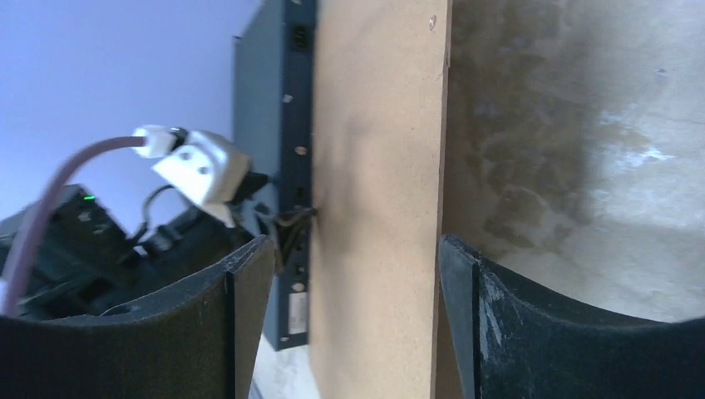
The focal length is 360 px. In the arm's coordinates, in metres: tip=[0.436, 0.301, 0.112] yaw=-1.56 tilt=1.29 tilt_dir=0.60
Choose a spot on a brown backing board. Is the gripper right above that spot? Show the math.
Brown backing board: pixel (378, 208)
Where the gripper would land: (511, 236)
Error right in the picture ≈ -0.099 m
Error up in the picture ≈ 0.017 m
Picture right, in the arm's axes = (cos(yaw), sin(yaw)) = (cos(-1.56), sin(-1.56)) = (0.011, -1.000)
Picture up, in the arm's axes = (-sin(yaw), cos(yaw)) = (1.000, 0.011)
Move = error right × picture right + error up × picture up = -0.099 × (0.011, -1.000) + 0.017 × (1.000, 0.011) = (0.016, 0.099) m
Goal = tip + move = (0.436, 0.301) + (0.016, 0.099) = (0.452, 0.400) m
Distance to move = √(0.016² + 0.099²) = 0.100 m
Lined up (within 0.02 m)? 0.100 ≥ 0.02, so no
